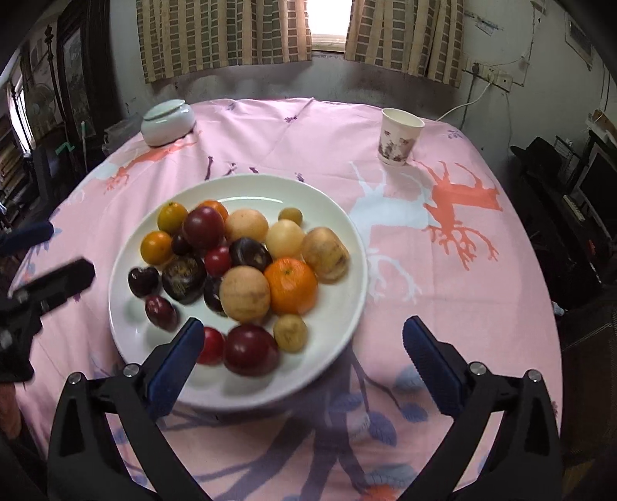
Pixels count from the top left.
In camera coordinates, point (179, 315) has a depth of 19.5 cm.
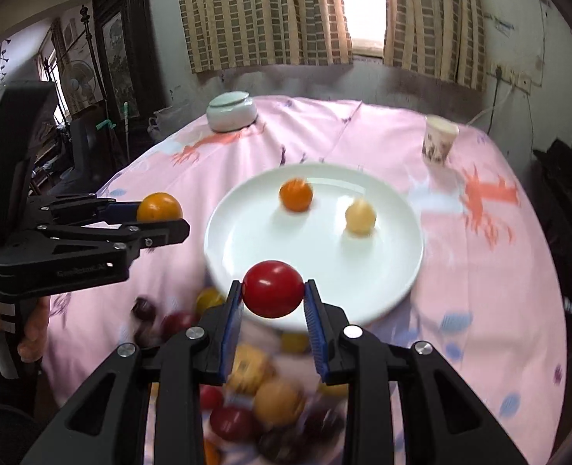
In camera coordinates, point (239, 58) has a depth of 102.6 cm.
